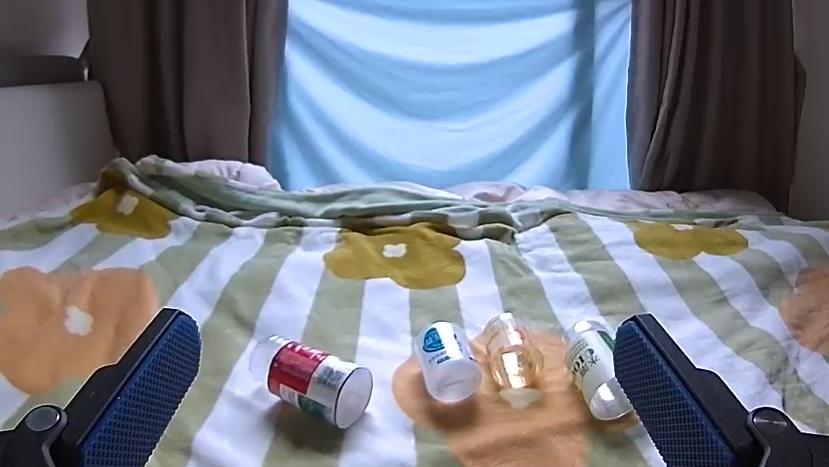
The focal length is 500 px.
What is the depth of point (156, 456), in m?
0.353
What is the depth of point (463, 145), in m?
1.455
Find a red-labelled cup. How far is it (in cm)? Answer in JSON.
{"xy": [317, 382], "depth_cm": 43.9}
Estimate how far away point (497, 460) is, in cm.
39.9
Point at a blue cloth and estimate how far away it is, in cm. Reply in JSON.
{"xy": [450, 91], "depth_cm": 142.9}
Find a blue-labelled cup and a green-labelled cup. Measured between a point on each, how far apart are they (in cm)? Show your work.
Blue-labelled cup: at (446, 360), depth ≈ 48.5 cm
Green-labelled cup: at (594, 370), depth ≈ 44.9 cm
Offset across the image ≈ 15.0 cm
Depth offset = 48.5 − 44.9 = 3.6 cm
Total distance = √(offset across the image² + depth offset²) = √(15.0² + 3.6²) = 15.4 cm
